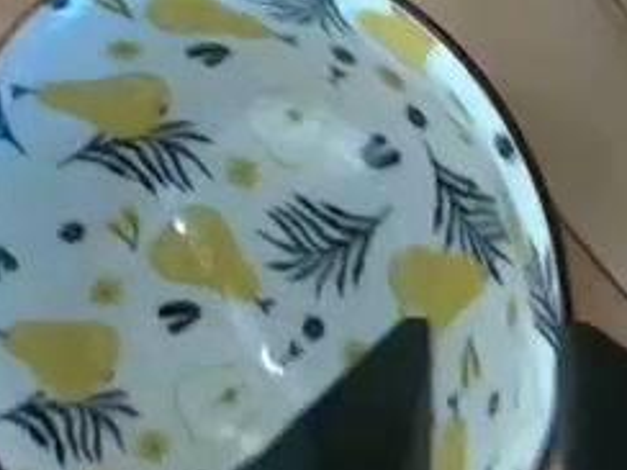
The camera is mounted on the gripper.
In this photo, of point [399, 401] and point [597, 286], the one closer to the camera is point [399, 401].
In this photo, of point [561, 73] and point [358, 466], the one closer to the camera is point [358, 466].
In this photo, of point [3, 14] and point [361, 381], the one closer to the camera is point [361, 381].
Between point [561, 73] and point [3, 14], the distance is 5.2 in.
